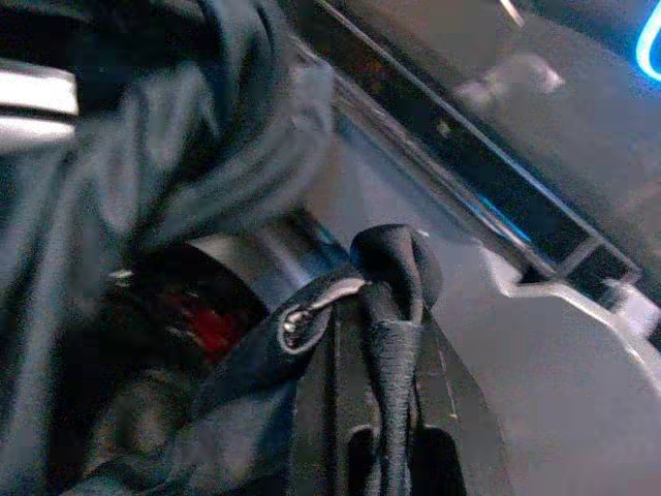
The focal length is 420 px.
<question>Where along the depth axis is the garment at 386,270, counting from the camera? [cm] Digits only.</question>
<answer>9.7</answer>
<question>Ranking point 395,151 and point 340,313 by distance from the camera, which comes out farther?</question>
<answer>point 395,151</answer>
<question>I'd like to know how much farther point 66,218 is than point 230,442 from where the camera is. [cm] Digits only.</question>
<answer>3.9</answer>
<question>Would you say point 258,164 or point 170,470 is farther from the camera?</question>
<answer>point 258,164</answer>
<question>Estimate the true distance between the garment at 386,270 and point 170,470. [cm] Digits only.</question>
<answer>7.3</answer>
